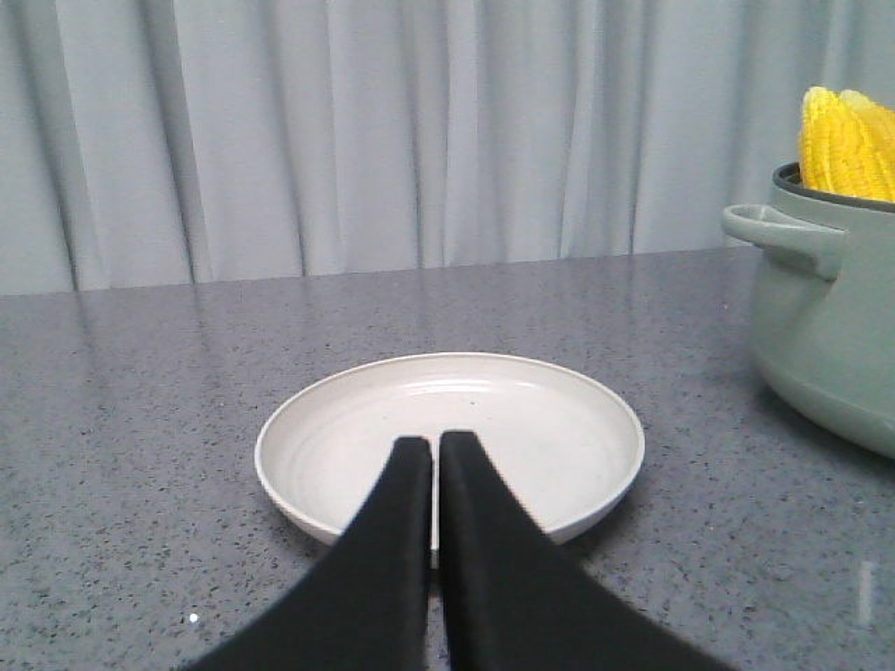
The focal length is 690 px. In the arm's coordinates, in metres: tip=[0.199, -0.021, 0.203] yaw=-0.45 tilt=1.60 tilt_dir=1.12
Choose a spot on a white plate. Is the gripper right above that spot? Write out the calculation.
White plate: pixel (561, 434)
Where the gripper would land: below the image
Gap right in the image: about 0.071 m
Gap up in the image: about 0.234 m
Image right, in the arm's axes = (cos(yaw), sin(yaw)) = (cos(-0.45), sin(-0.45)) = (0.900, -0.435)
Image up, in the arm's axes = (-sin(yaw), cos(yaw)) = (0.435, 0.900)
Move = gap right * image right + gap up * image up = 0.071 * (0.900, -0.435) + 0.234 * (0.435, 0.900) = (0.166, 0.180) m
New position = tip + move = (0.199, -0.021) + (0.166, 0.180) = (0.365, 0.159) m
Length of the move = sqrt(0.166^2 + 0.180^2) = 0.245 m
Lined up (within 0.02 m)? 0.245 >= 0.02, so no
